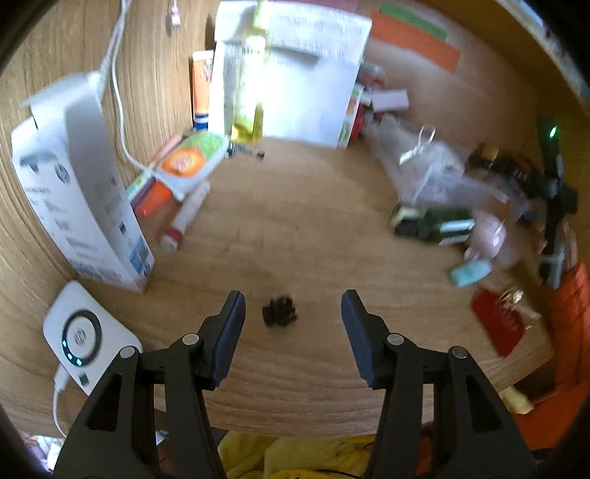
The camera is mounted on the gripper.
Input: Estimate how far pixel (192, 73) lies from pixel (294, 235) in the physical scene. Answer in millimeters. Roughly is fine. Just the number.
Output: 273
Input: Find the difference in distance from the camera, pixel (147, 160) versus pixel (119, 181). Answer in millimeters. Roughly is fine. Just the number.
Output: 121
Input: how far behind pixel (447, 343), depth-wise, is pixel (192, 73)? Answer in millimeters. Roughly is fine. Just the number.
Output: 85
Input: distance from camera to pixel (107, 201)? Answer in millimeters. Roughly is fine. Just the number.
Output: 88
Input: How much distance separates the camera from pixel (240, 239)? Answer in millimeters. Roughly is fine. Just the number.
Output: 188
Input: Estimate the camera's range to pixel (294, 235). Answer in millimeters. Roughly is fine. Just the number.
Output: 202
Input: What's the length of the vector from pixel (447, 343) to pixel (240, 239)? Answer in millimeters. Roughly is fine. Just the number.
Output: 202
